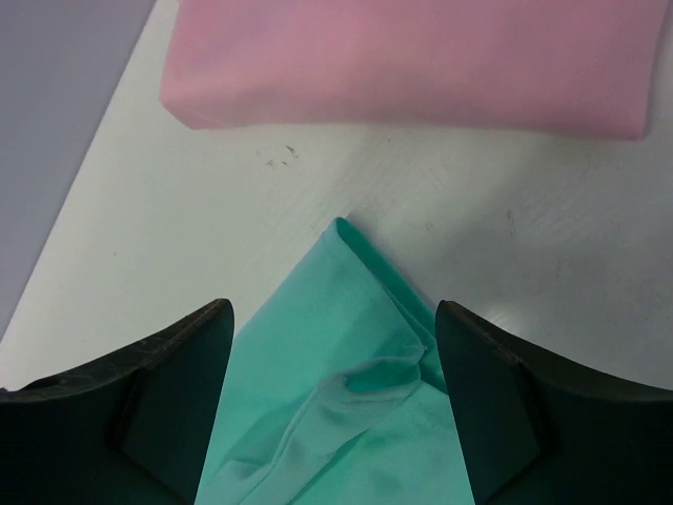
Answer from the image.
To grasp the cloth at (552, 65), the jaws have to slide right.
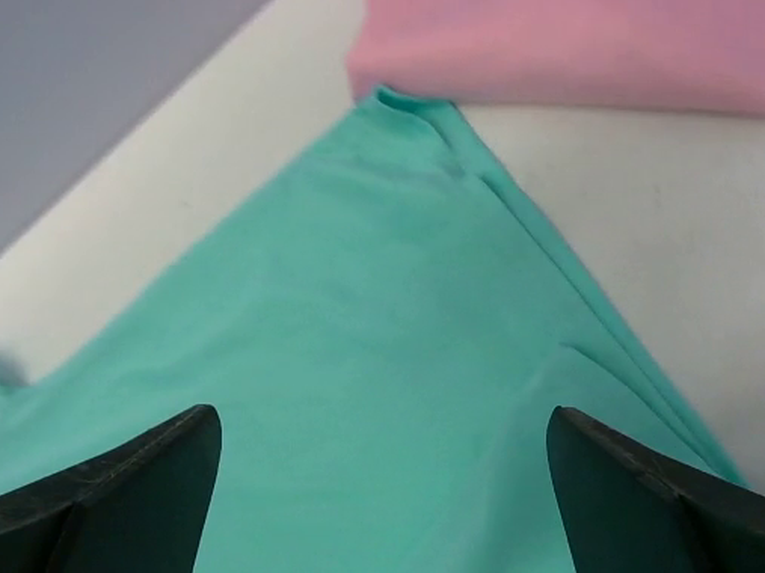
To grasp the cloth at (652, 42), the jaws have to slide right.
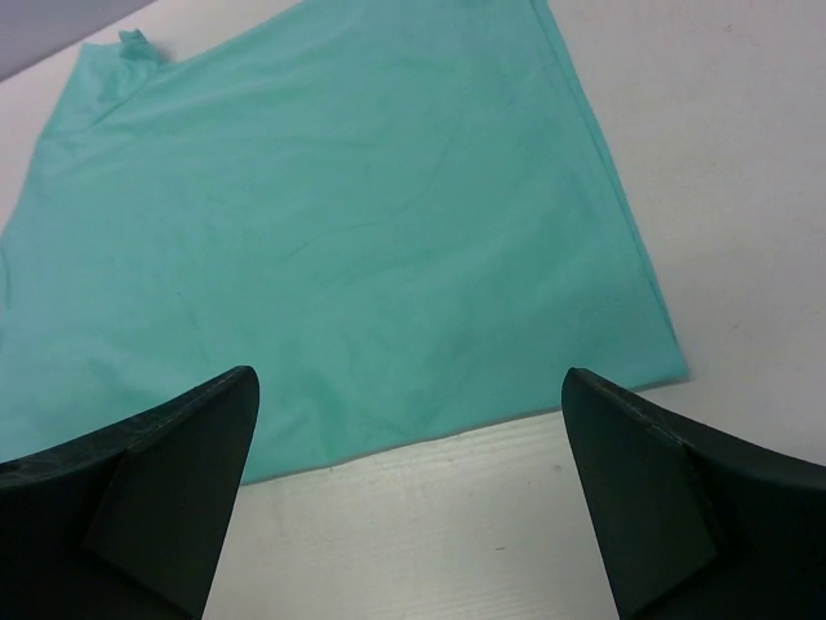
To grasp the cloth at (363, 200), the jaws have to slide left.
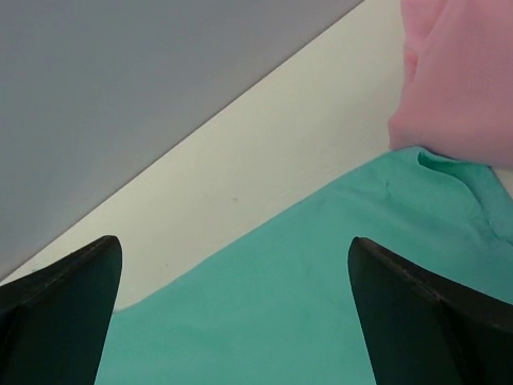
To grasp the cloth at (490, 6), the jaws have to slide right.
